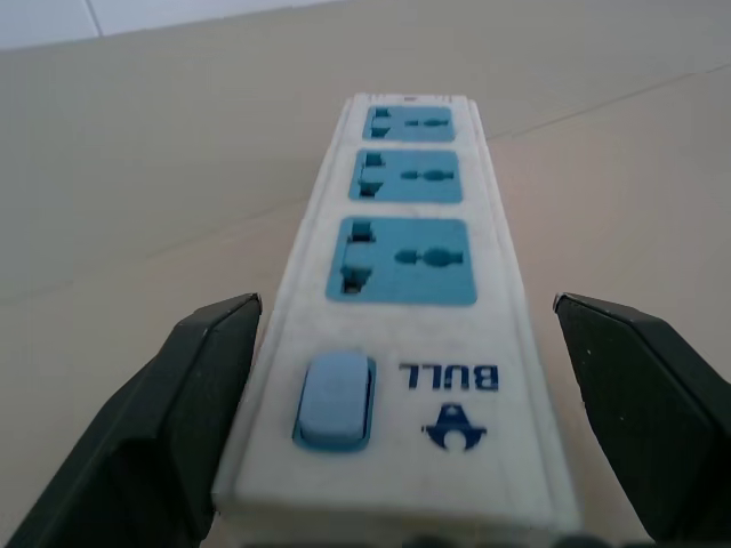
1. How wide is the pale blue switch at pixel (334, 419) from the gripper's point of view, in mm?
11
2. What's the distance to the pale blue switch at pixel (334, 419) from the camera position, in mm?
70
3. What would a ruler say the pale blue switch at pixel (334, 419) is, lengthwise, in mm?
17
